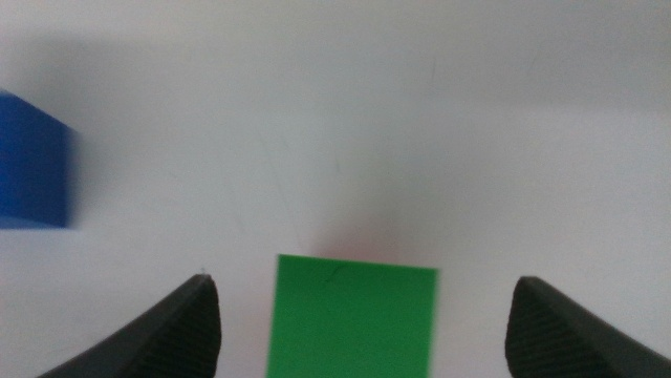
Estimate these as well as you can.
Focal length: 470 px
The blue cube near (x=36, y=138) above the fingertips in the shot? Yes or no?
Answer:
Yes.
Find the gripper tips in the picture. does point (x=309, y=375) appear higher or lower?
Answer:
Lower.
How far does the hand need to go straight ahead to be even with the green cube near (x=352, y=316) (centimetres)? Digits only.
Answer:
0.8
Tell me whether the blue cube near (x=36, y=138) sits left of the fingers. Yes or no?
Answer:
Yes.
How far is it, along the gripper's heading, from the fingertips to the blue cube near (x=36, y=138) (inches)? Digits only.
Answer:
4.2
